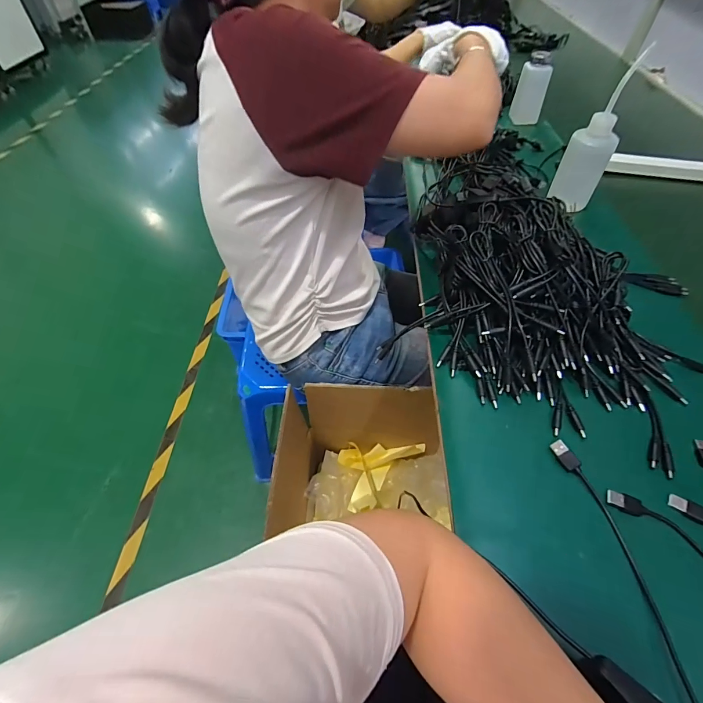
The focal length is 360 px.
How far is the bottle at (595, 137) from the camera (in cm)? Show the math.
Edge pixels: (655, 41), (567, 211)
Real size: about 29.0 cm
Size in the image = sqrt((655 - 567)^2 + (211 - 41)^2) = 191 px
Depth = focal length * real size / size in the image = 360 * 29.0 / 191 = 54.7 cm
